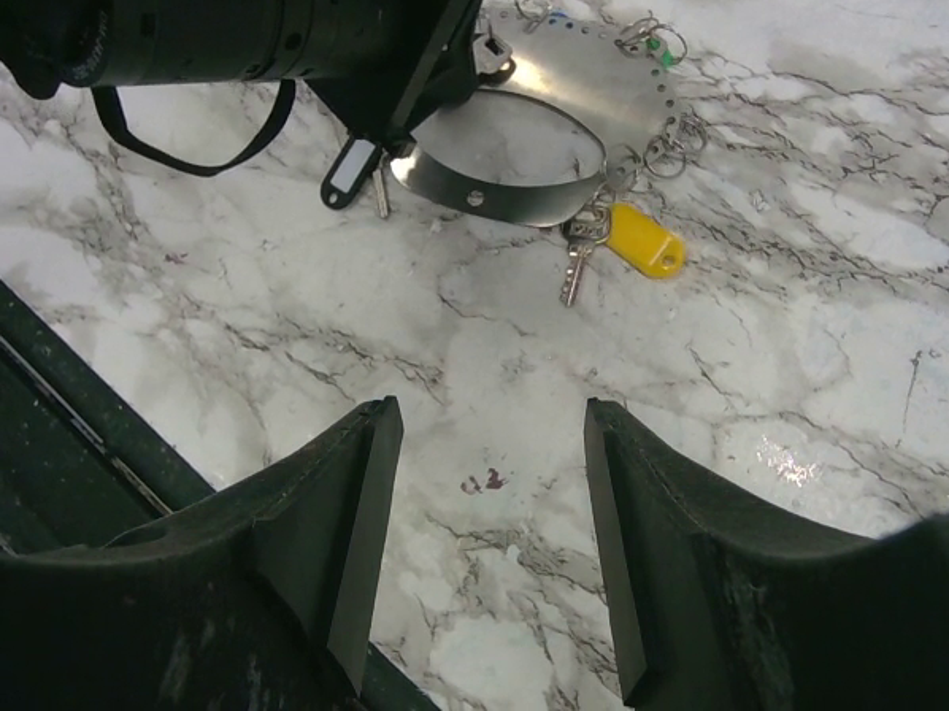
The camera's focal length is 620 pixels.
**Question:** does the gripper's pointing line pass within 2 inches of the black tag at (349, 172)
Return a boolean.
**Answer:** false

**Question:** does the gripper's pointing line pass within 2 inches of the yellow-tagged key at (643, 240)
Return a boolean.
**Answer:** false

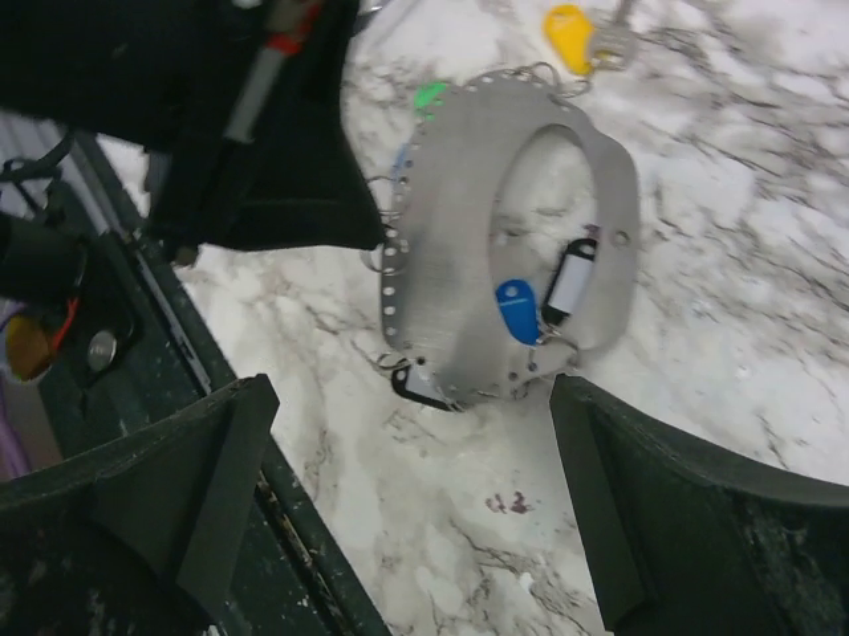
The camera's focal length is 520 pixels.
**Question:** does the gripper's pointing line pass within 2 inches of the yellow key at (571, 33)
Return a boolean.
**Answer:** false

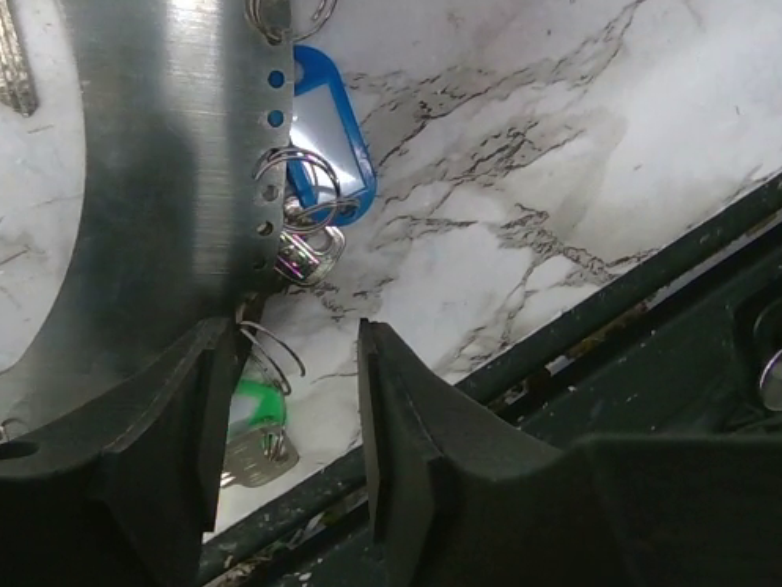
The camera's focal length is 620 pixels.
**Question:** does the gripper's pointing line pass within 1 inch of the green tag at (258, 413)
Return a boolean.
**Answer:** false

